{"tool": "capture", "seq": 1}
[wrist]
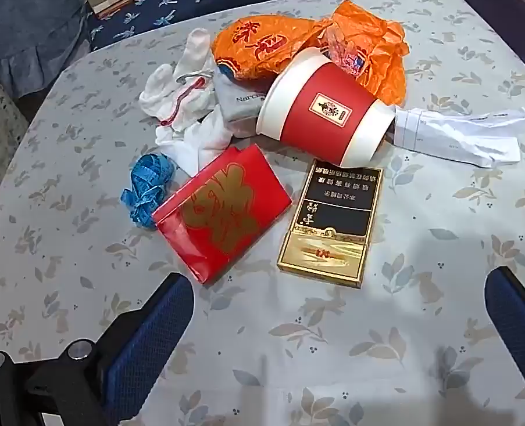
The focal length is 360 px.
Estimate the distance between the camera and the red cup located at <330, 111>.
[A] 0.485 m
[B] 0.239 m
B
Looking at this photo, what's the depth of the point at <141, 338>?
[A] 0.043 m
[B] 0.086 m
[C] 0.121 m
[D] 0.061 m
B
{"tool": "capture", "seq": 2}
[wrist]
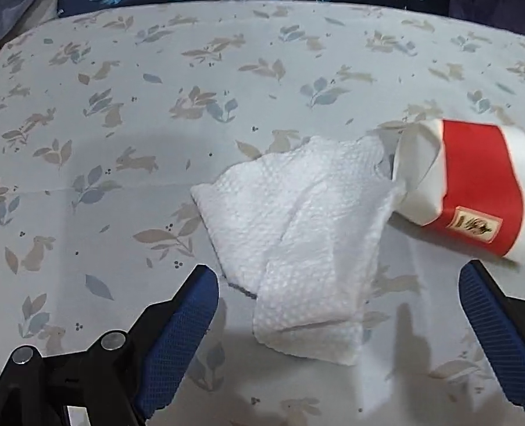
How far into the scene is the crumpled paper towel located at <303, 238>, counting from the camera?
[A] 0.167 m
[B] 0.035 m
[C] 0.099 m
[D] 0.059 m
A
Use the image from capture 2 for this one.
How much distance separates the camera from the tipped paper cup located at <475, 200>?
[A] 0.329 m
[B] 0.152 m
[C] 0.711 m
B
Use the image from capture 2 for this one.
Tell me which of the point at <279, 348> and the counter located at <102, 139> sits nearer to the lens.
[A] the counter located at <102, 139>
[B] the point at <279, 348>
B
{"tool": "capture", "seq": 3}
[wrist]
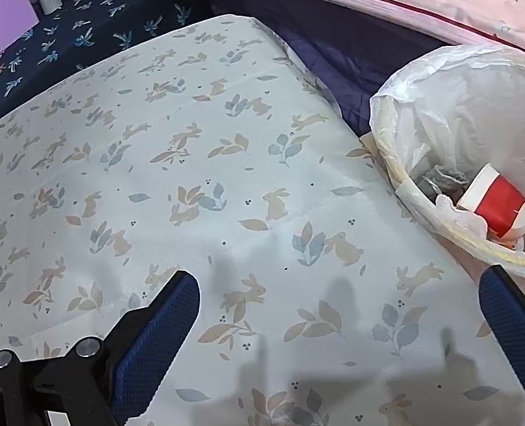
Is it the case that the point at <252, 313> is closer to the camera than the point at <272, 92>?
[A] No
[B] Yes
B
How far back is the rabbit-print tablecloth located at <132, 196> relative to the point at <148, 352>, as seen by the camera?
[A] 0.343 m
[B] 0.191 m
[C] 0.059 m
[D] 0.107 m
B
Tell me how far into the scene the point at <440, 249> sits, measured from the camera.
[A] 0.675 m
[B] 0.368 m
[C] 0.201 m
C
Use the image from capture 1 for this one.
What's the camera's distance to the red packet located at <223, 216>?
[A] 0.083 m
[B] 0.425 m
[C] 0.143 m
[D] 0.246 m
D
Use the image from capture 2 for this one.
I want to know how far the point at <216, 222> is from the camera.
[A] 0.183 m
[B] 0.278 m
A
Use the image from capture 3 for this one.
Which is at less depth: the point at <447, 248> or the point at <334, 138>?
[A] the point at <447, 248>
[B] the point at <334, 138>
A
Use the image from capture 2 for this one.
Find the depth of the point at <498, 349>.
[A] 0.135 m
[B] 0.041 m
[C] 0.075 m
C
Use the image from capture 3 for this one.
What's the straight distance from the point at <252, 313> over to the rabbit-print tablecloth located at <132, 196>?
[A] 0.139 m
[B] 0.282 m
A
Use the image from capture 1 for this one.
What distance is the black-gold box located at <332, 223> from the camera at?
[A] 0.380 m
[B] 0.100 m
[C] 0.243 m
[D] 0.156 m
C
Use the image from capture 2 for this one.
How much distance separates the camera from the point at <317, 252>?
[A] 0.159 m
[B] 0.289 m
A
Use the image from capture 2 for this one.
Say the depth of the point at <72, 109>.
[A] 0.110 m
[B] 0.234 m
B
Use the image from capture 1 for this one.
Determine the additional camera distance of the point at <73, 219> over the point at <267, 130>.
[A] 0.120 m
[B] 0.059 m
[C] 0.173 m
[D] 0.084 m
B
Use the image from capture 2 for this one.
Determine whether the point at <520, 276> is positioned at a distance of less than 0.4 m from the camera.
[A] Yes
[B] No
A
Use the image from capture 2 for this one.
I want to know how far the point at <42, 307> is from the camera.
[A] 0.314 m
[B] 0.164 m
B
